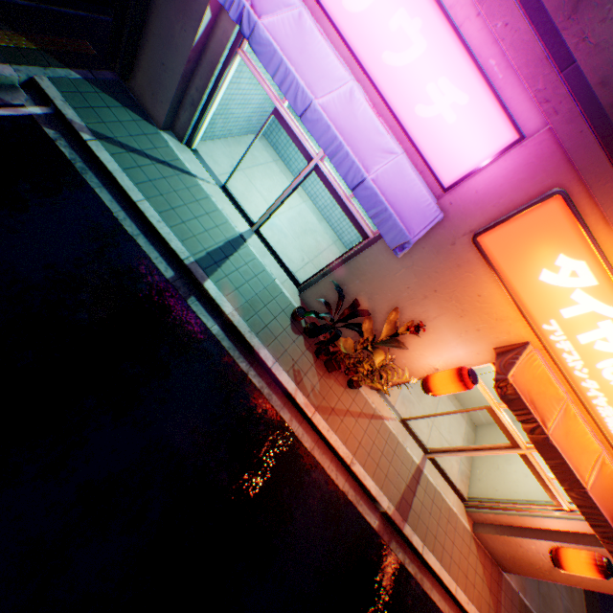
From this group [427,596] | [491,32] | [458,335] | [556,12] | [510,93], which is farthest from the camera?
[427,596]

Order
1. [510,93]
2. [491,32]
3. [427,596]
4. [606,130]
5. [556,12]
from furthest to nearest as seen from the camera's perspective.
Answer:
[427,596] > [510,93] > [491,32] > [606,130] > [556,12]

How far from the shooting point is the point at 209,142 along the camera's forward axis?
775 centimetres

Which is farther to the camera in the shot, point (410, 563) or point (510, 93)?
point (410, 563)

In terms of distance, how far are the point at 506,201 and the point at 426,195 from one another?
113 centimetres

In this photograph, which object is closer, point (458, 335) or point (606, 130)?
point (606, 130)

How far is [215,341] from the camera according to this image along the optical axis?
6.00 metres

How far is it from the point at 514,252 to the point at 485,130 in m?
1.81

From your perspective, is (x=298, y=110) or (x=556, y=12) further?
(x=298, y=110)

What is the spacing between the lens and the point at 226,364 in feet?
19.6

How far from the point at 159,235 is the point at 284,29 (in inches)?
156

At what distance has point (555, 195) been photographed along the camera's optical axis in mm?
4102

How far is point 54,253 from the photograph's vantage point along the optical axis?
485 centimetres

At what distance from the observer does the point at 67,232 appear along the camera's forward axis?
5.09 meters

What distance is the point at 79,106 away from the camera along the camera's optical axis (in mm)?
5859

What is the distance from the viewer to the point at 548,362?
5.66m

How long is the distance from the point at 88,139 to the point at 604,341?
942 cm

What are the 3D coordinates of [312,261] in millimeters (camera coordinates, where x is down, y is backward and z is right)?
(-1237, -8516, 173)

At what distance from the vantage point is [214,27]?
546 cm

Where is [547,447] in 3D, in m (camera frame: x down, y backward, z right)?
(2.43, -5.28, 4.15)

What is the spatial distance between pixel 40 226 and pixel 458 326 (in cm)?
743

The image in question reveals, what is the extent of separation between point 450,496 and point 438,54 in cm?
980

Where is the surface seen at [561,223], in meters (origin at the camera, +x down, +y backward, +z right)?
(-1.14, -4.23, 3.52)
